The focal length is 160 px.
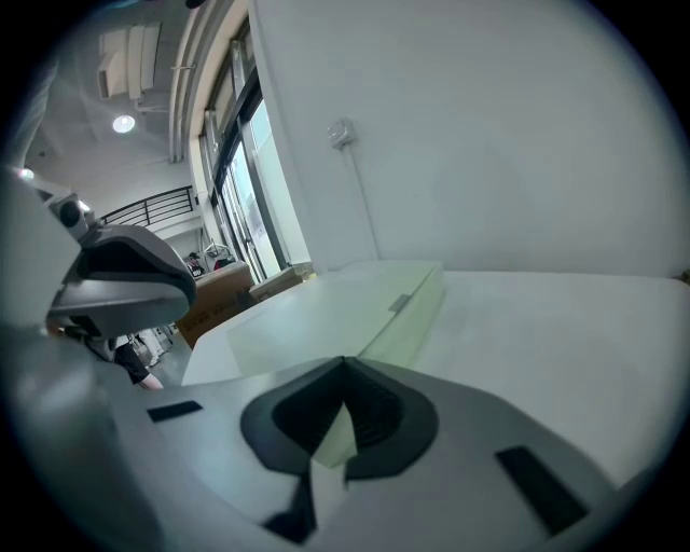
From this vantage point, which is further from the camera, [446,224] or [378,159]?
[378,159]

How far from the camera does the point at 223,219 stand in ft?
9.55

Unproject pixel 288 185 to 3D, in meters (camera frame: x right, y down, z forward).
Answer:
(-0.286, -0.443, 0.709)

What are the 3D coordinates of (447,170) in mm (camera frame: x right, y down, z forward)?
(258, -269, 330)

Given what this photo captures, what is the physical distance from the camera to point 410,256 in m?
0.50

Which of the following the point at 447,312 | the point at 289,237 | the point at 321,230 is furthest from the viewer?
the point at 289,237

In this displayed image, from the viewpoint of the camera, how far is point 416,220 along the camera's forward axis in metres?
0.44

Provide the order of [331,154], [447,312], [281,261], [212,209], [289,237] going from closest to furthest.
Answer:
[447,312] < [331,154] < [289,237] < [281,261] < [212,209]

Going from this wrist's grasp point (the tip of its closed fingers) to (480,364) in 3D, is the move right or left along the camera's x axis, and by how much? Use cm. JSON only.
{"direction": "right", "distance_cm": 14.7}

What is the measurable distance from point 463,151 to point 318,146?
516 millimetres

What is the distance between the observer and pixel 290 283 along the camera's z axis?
33.00 inches

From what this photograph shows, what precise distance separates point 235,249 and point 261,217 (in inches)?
67.09

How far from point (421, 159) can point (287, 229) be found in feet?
4.65

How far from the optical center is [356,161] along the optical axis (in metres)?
0.48

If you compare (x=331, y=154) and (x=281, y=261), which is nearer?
(x=331, y=154)

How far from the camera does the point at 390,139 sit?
1.253 ft

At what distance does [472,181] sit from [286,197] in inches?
56.04

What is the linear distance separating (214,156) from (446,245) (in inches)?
137.41

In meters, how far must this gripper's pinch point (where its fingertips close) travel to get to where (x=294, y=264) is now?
1.70

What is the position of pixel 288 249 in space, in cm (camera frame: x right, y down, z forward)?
(-62.5, -28.6, 166.7)

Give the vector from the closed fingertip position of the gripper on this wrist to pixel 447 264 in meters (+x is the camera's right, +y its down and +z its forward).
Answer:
(0.299, -0.086, 0.316)

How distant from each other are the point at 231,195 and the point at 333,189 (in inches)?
99.87

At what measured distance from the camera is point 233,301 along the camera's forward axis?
81.2 centimetres

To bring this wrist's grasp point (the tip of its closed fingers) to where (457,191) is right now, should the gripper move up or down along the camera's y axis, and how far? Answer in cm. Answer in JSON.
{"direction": "up", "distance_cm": 26.9}

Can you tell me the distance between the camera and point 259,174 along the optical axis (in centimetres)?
145.7

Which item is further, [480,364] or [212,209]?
[212,209]

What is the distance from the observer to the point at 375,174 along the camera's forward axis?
1.512ft
